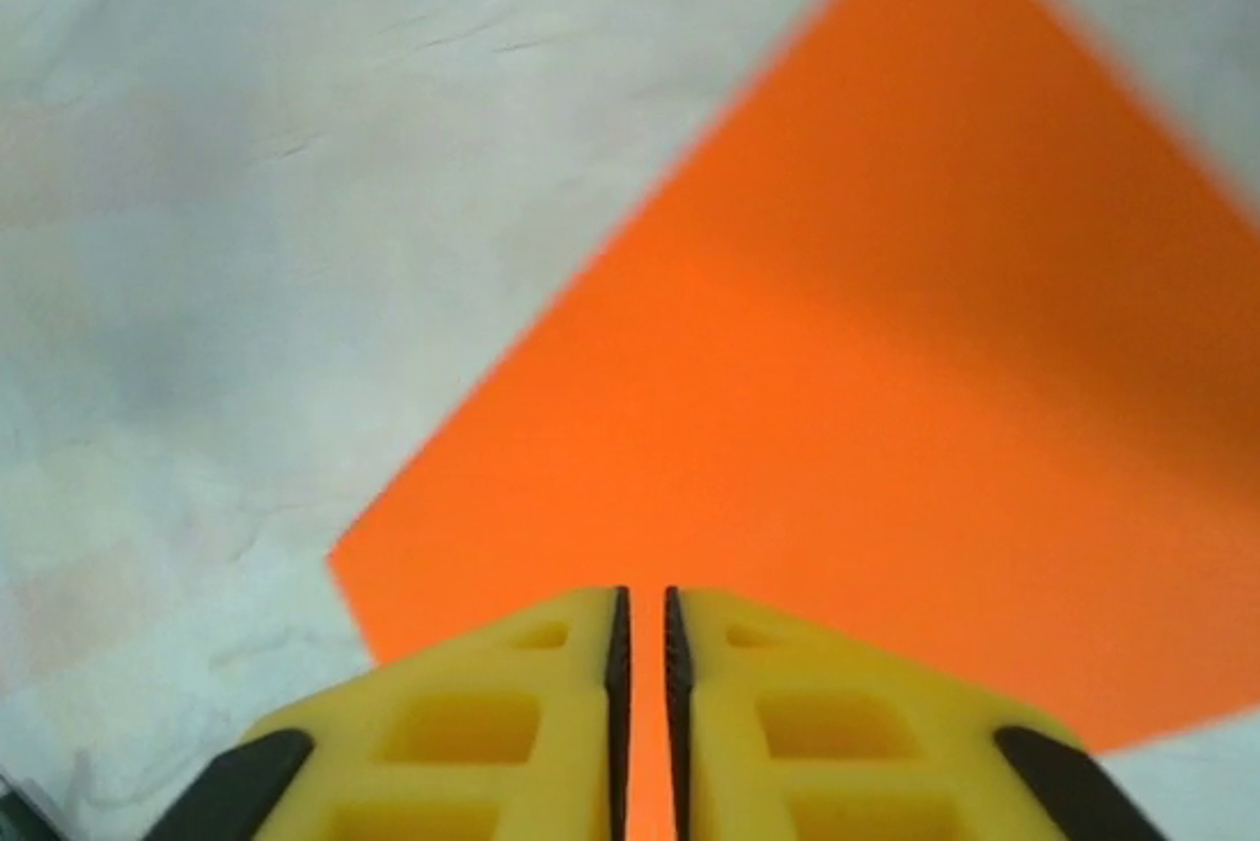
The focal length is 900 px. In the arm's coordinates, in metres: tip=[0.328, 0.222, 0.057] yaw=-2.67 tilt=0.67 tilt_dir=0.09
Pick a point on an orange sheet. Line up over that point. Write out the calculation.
Orange sheet: at (942, 372)
Going straight down, the gripper lands at: (843, 471)
Gap right in the image ≈ 0.014 m
Gap up in the image ≈ 0.018 m
Image right, in the arm's axes = (cos(yaw), sin(yaw)) = (cos(-2.67), sin(-2.67)) = (-0.891, -0.454)
Image up, in the arm's axes = (-sin(yaw), cos(yaw)) = (0.454, -0.891)
Move = gap right × image right + gap up × image up = 0.014 × (-0.891, -0.454) + 0.018 × (0.454, -0.891) = (-0.004, -0.022) m
Goal = tip + move = (0.328, 0.222) + (-0.004, -0.022) = (0.324, 0.200) m
Distance to move = √((-0.004)² + (-0.022)²) = 0.022 m
Lined up before moving (within 0.02 m)? 0.022 ≥ 0.02, so no
